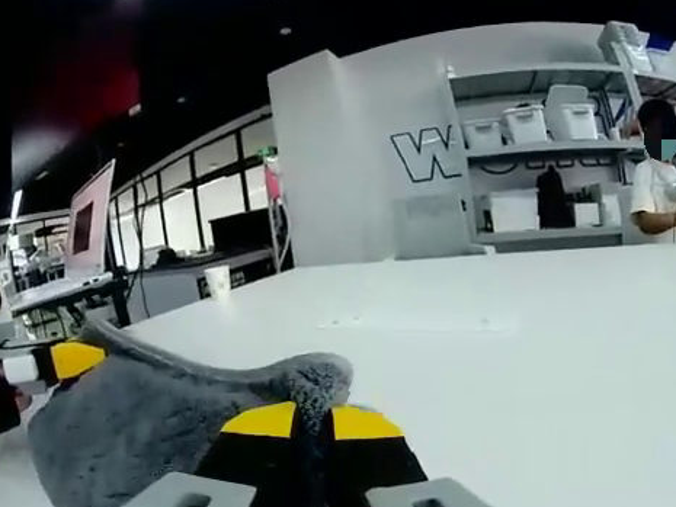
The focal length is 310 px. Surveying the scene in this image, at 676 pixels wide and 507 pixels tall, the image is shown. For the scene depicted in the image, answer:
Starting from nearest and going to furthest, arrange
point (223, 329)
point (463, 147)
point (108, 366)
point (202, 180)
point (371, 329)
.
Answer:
point (108, 366)
point (371, 329)
point (223, 329)
point (463, 147)
point (202, 180)

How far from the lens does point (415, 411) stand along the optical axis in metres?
0.227

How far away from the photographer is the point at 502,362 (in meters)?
0.275

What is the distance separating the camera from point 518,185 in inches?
88.70

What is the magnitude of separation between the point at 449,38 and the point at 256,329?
2.990 meters

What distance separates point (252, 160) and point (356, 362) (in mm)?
3865

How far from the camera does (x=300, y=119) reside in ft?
8.819

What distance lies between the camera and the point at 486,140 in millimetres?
1903

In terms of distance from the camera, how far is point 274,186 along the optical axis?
276.0 centimetres

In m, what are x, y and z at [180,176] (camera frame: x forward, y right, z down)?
(4.457, -2.548, -1.297)

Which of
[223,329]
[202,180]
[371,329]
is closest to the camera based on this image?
[371,329]

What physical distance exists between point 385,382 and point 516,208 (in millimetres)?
2121

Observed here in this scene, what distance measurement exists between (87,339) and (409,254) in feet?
6.658

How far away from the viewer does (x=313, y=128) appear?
104.54 inches

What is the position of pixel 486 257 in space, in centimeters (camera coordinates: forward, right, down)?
(88.1, 46.5, 1.1)

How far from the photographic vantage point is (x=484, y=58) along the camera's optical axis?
211.3 centimetres

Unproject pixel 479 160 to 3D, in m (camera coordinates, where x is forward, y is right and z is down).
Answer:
(2.108, 1.093, -0.712)

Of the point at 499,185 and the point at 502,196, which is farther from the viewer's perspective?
the point at 499,185

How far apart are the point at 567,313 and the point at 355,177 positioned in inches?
92.41

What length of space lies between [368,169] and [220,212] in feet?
8.023

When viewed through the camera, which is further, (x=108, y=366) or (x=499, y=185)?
(x=499, y=185)

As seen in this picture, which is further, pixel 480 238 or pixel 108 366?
pixel 480 238

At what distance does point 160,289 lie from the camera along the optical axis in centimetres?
221.2
